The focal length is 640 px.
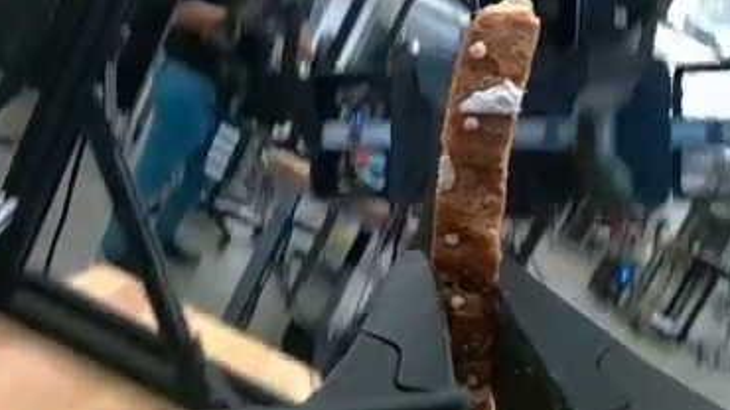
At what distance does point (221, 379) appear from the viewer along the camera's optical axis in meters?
0.65

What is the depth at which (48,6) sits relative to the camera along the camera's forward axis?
144.80 inches

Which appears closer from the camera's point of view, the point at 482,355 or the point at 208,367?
the point at 482,355

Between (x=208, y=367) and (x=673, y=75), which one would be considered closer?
(x=673, y=75)

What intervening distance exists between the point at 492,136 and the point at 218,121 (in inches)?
88.06

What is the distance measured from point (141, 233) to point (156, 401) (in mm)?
159

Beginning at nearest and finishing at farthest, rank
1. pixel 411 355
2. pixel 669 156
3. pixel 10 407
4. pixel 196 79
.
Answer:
1. pixel 411 355
2. pixel 669 156
3. pixel 10 407
4. pixel 196 79

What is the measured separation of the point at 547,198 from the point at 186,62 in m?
2.18

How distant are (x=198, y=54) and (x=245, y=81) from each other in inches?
7.54

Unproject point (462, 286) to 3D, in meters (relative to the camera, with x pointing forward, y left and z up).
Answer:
(0.099, -0.015, -0.013)

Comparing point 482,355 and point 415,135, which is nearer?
point 482,355

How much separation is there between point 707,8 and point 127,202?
4.78m

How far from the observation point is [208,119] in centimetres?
226.3

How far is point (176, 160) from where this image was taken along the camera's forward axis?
7.784ft

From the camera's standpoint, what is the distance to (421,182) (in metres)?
0.26

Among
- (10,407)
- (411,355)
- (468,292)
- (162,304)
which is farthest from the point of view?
(162,304)

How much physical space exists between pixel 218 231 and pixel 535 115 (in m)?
3.49

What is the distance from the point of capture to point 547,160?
0.26m

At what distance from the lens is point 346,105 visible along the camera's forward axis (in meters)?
0.28

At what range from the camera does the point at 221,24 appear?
2.18 m

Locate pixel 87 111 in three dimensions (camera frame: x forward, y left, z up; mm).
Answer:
(596, 249, 85)

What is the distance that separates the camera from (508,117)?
0.09 m

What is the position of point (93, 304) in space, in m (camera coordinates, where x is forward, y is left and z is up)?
(0.687, 0.279, -0.103)
